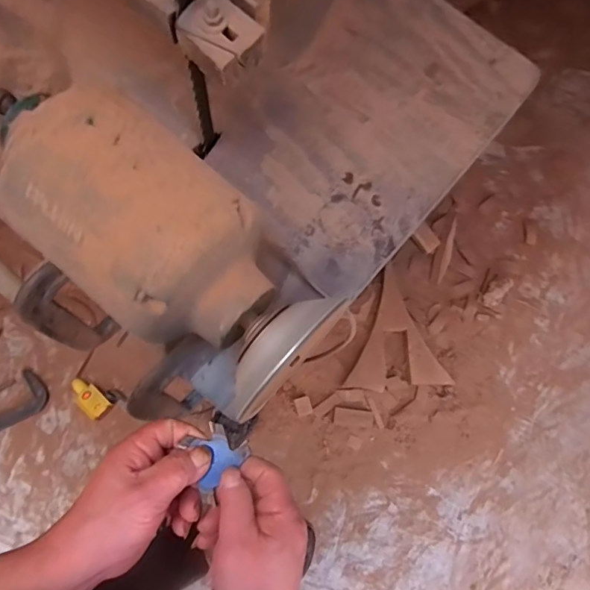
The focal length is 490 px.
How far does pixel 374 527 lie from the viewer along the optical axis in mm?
1237

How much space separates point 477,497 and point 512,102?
1.029 metres

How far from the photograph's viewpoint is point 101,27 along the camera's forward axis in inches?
24.36

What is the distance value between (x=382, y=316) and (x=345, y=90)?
2.731 feet

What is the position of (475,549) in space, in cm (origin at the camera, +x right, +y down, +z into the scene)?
(47.1, 66.6, 123.3)

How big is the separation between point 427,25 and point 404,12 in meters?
0.033

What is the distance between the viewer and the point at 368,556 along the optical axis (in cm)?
121.2

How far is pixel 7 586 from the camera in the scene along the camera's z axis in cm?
29.0

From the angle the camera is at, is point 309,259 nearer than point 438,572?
Yes

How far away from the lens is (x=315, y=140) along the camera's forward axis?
1.948 feet

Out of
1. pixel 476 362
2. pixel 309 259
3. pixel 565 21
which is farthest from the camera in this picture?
pixel 565 21

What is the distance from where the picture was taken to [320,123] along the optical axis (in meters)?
0.600

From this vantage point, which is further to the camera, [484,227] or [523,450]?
[484,227]

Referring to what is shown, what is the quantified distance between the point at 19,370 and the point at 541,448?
1.441 meters

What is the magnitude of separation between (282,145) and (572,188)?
132.7 cm

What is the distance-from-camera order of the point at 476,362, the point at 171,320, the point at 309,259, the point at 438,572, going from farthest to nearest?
the point at 476,362
the point at 438,572
the point at 309,259
the point at 171,320

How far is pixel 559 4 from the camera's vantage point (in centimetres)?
176.1

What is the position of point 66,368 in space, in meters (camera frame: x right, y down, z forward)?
(-0.628, 0.202, 1.303)

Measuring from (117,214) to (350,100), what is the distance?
1.266 feet

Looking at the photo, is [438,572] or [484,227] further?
[484,227]

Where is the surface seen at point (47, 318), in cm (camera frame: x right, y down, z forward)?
(-26.8, 2.6, 51.7)

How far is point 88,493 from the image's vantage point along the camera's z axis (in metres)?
0.324

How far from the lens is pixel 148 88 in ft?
1.968
